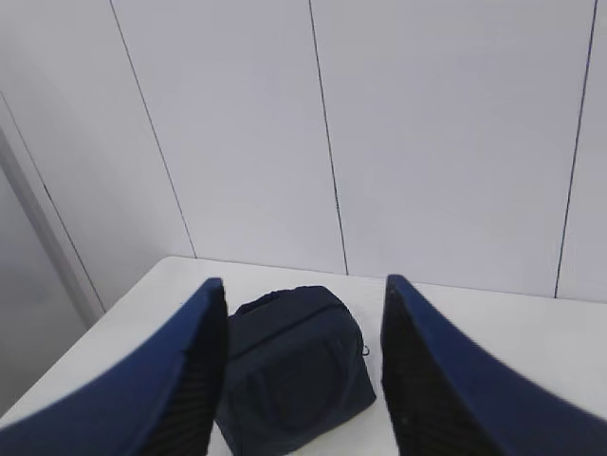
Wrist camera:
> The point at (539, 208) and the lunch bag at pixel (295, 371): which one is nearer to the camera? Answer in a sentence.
Of the point at (539, 208) and the lunch bag at pixel (295, 371), the lower depth value goes to the lunch bag at pixel (295, 371).
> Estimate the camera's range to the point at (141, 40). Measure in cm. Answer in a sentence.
In camera coordinates, the point at (141, 40) has a depth of 83.5 cm.
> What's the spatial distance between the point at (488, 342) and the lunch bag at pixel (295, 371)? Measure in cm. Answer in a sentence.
A string stretched from the point at (488, 342) to the lunch bag at pixel (295, 371) would measure 34.7 cm.
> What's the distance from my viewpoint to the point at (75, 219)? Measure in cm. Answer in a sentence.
From the viewpoint of this photo, the point at (75, 219) is 121.4 cm away.
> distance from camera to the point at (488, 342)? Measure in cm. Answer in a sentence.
From the lens, the point at (488, 342) is about 75.4 cm away.
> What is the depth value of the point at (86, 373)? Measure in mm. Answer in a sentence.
The point at (86, 373) lies at roughly 864 mm from the camera.
